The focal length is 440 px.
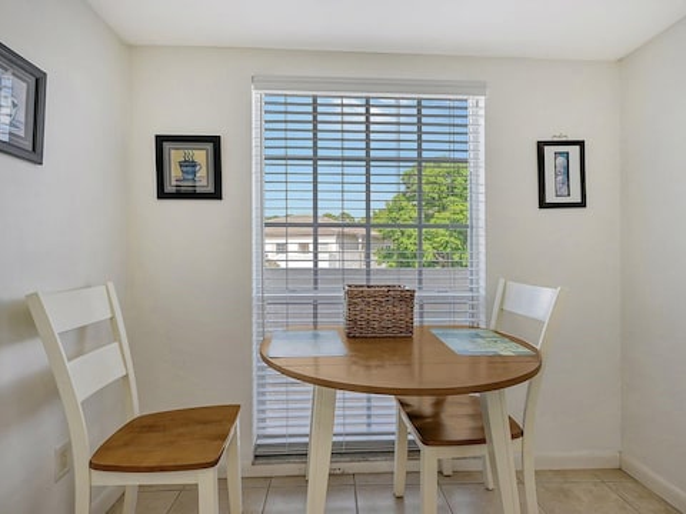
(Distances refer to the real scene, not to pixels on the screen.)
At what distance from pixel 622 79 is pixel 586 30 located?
1.53ft

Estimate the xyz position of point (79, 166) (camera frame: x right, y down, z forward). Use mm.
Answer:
(-1052, -363, 1796)

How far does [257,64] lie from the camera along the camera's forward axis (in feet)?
7.37

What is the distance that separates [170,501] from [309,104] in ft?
6.64

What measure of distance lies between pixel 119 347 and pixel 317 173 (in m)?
1.23

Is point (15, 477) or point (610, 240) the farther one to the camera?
point (610, 240)

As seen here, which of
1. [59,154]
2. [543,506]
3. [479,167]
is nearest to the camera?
[59,154]

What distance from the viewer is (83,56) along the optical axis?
1.82 m

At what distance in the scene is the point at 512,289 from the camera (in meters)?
1.92

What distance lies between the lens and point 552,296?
1.58 meters

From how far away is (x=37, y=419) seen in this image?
1.52 meters

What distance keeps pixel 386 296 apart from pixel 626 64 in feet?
5.94

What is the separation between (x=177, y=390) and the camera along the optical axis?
2.23 metres

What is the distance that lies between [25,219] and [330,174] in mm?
1336

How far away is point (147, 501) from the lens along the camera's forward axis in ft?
6.70

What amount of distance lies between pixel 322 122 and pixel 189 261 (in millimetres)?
988

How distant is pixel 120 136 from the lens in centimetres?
213

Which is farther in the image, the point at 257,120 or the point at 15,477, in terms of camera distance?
the point at 257,120

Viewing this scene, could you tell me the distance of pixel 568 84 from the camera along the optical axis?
2.32 metres

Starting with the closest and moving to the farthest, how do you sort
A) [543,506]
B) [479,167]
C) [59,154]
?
1. [59,154]
2. [543,506]
3. [479,167]

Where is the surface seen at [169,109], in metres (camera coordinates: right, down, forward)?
(-0.86, -0.74, 2.23)

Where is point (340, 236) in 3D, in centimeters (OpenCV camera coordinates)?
(-1, -11, 234)

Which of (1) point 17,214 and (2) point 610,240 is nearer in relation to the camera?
(1) point 17,214
